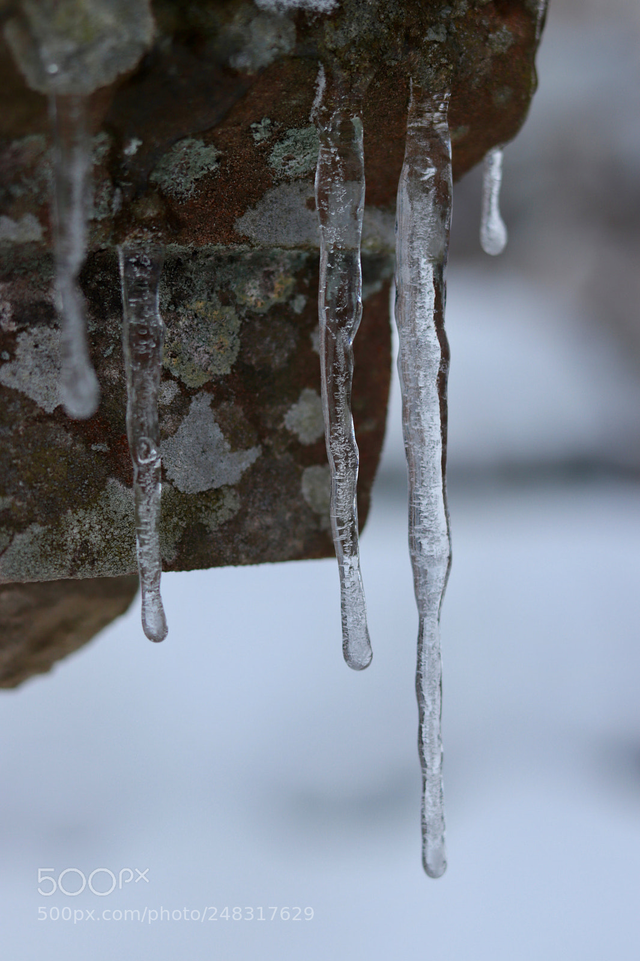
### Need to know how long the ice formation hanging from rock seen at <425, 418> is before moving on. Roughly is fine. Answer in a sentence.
My estimate is 7 inches.

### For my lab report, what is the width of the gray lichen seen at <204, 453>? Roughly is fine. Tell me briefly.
roughly 1 inch

